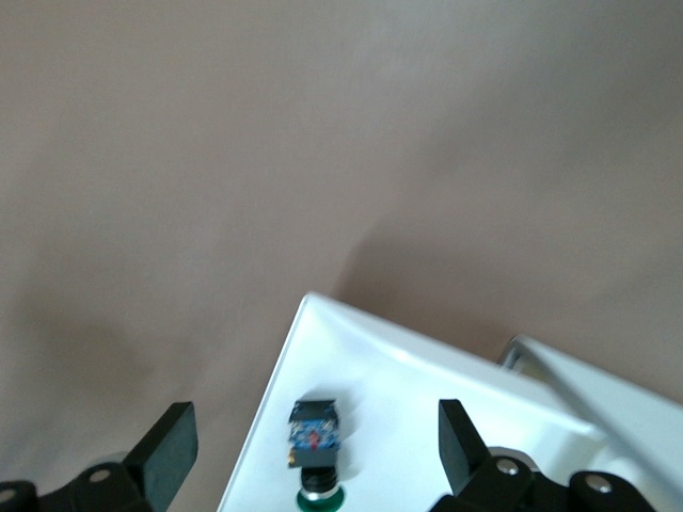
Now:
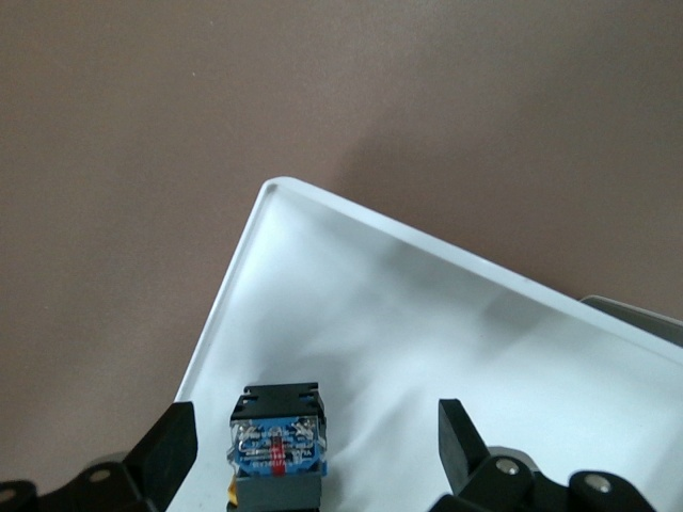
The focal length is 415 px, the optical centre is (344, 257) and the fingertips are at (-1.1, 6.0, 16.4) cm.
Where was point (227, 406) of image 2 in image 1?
[286, 411]
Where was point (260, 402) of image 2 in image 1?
[304, 411]
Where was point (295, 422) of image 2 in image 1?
[322, 422]
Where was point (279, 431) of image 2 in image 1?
[314, 426]
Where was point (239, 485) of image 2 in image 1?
[294, 454]
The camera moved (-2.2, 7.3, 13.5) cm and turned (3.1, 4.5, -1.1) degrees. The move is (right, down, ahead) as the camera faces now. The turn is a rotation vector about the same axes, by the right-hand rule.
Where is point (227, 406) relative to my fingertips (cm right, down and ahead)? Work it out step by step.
Match in image 1: (286, 411)
Lens distortion: small
Without the rotation = (286, 411) rotated by (-3.1, -4.5, 1.1) degrees = (247, 438)
Parallax in y = 438 - 406 = 32 px
Pixels from centre = 438 - 257 = 181 px
Depth = (focal length * move down - pixels from centre * move ahead) / parallax = (415 * 7.3 - 181 * 13.5) / 32 = (3029.5 - 2443.5) / 32 = 586 / 32 = 18.3 cm
Right of the camera = (x - centre x) * depth / focal length = (227 - 344) * 18.3 / 415 = -5.2 cm
Down from the camera = (y - centre y) * depth / focal length = (406 - 257) * 18.3 / 415 = 6.6 cm
From the fingertips = (right, down, depth) - fingertips = (-5.2, 6.6, 18.3) - (-1.1, 6.0, 16.4) = (-4.1, 0.6, 1.9) cm
Would closing now pinch that exact spot? no
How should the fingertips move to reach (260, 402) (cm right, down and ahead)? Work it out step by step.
Match in image 1: (304, 411)
Lens distortion: small
Without the rotation = (304, 411) rotated by (-3.1, -4.5, 1.1) degrees = (266, 438)
Parallax in y = 438 - 402 = 36 px
Pixels from centre = 438 - 257 = 181 px
Depth = (focal length * move down - pixels from centre * move ahead) / parallax = (415 * 7.3 - 181 * 13.5) / 36 = (3029.5 - 2443.5) / 36 = 586 / 36 = 16.3 cm
Right of the camera = (x - centre x) * depth / focal length = (260 - 344) * 16.3 / 415 = -3.3 cm
Down from the camera = (y - centre y) * depth / focal length = (402 - 257) * 16.3 / 415 = 5.7 cm
From the fingertips = (right, down, depth) - fingertips = (-3.3, 5.7, 16.3) - (-1.1, 6.0, 16.4) = (-2.2, -0.3, -0.1) cm
Would closing now pinch that exact spot? maybe
